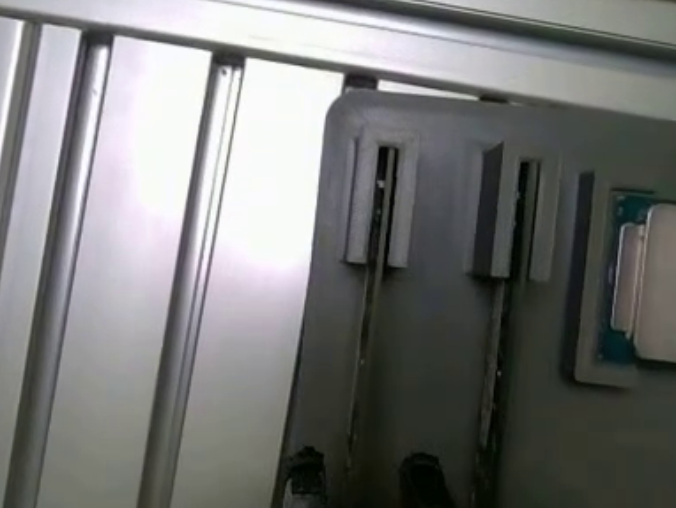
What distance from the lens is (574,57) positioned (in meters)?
0.212

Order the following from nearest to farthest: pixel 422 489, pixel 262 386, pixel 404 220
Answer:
1. pixel 422 489
2. pixel 404 220
3. pixel 262 386

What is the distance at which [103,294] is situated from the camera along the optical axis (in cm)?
20.1

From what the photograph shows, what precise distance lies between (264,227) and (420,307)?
50 mm

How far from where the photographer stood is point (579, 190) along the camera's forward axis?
19.5 centimetres

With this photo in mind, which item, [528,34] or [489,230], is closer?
[489,230]

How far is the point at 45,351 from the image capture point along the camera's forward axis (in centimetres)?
20.2

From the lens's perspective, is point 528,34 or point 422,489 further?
point 528,34

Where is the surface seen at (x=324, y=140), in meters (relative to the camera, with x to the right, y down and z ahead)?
(-0.004, -0.033, 0.202)

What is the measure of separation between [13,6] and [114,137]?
4.9 centimetres

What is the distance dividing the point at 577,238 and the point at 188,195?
111mm

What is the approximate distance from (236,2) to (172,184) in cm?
5.7

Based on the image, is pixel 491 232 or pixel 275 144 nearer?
pixel 491 232

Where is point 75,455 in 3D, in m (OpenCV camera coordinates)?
(-0.077, 0.059, 0.200)

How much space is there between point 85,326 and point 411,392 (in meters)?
0.096

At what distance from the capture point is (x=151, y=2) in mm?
202

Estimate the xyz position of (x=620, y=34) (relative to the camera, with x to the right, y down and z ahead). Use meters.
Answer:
(0.082, -0.064, 0.208)

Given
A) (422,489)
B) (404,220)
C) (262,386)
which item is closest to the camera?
(422,489)

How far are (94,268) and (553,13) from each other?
0.153 m

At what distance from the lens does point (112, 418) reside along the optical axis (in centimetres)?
20.1

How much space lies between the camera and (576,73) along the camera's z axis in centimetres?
20.8

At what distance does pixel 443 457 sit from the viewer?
19.5 centimetres

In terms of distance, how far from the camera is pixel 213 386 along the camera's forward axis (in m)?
0.201
